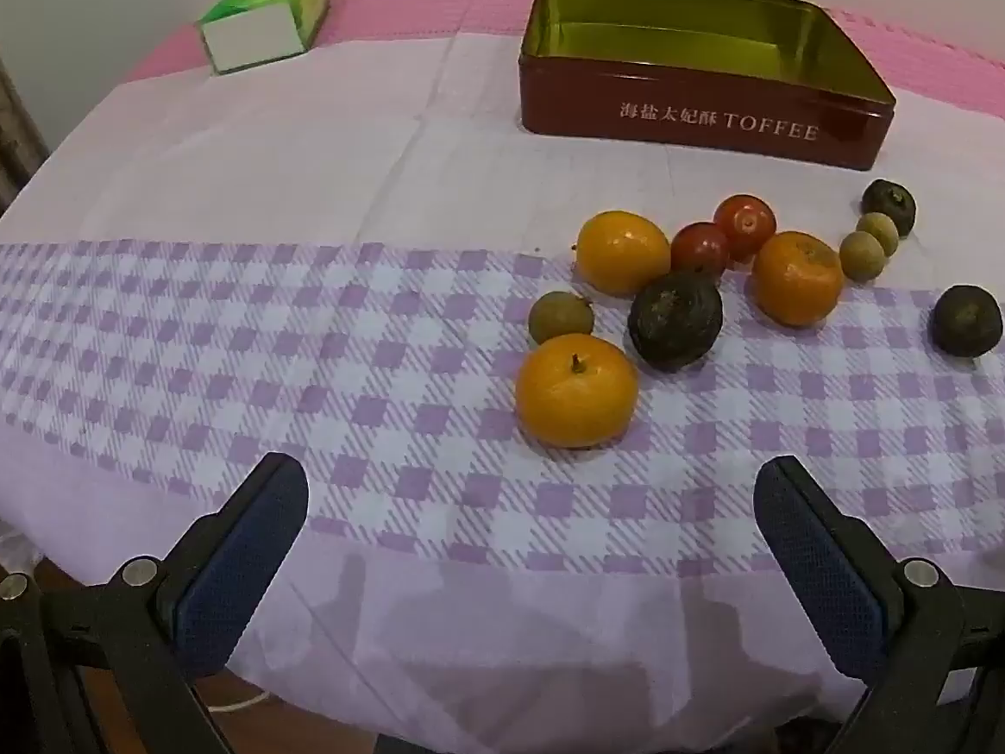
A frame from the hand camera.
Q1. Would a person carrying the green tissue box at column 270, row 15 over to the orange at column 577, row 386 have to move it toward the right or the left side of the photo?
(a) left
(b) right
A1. (b) right

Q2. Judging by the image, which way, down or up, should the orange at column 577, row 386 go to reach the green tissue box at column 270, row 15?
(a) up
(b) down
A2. (a) up

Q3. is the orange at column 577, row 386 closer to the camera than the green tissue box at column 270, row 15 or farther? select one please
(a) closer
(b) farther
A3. (a) closer

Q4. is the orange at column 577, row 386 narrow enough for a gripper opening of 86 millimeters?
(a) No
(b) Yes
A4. (b) Yes

